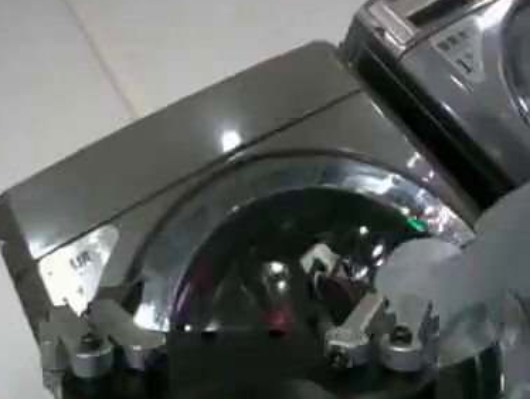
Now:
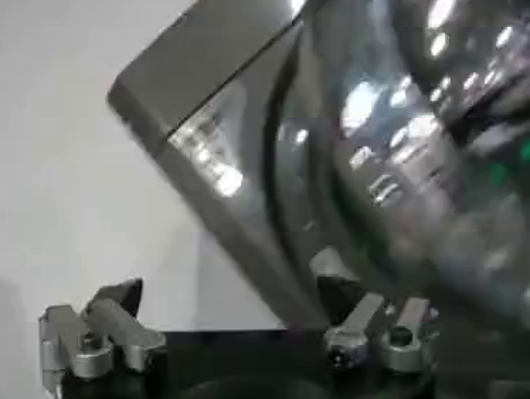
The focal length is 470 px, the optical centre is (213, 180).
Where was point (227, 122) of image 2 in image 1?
[93, 263]
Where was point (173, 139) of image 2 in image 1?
[38, 267]
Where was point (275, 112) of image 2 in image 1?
[142, 263]
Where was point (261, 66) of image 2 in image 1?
[141, 215]
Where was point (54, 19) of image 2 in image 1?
out of view
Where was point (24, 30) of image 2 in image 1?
out of view
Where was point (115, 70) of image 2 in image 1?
[37, 169]
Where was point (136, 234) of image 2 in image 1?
[8, 343]
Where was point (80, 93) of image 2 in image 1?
out of view
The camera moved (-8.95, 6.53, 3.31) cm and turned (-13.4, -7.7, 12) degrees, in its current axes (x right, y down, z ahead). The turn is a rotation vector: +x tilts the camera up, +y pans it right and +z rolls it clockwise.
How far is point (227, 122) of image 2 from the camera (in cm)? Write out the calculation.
In image 1: (93, 263)
Lens distortion: small
Without the rotation = (93, 263) rotated by (13.4, 7.7, -12) degrees = (167, 168)
Shift in x = 167 − 227 = -60 px
Pixels from centre = 167 − 213 = -46 px
Depth = (focal length × move right − pixels from centre × move ahead) / shift = (470 × (-8.95) − (-46) × 3.31) / (-60) = (-4206.5 − (-152.26)) / (-60) = -4054.24 / (-60) = 67.6 cm
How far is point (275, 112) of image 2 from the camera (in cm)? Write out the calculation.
In image 1: (142, 263)
Lens distortion: small
Without the rotation = (142, 263) rotated by (13.4, 7.7, -12) degrees = (213, 159)
Shift in x = 213 − 275 = -62 px
Pixels from centre = 213 − 213 = 0 px
Depth = (focal length × move right − pixels from centre × move ahead) / shift = (470 × (-8.95) − 0 × 3.31) / (-62) = (-4206.5 − 0) / (-62) = -4206.5 / (-62) = 67.8 cm
